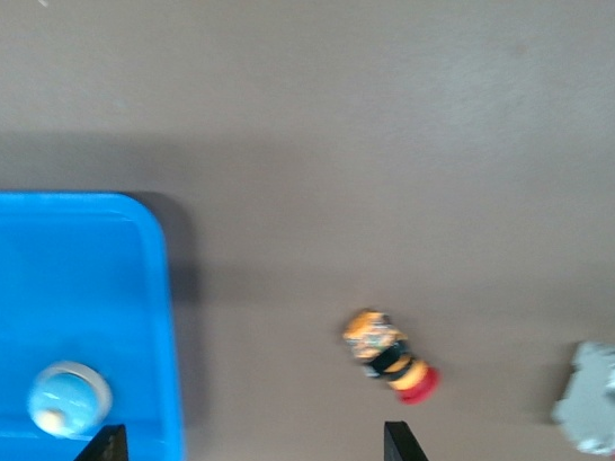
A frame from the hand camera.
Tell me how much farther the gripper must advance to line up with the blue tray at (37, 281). That'd be 20.9 cm.
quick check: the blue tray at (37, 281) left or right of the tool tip That's left.
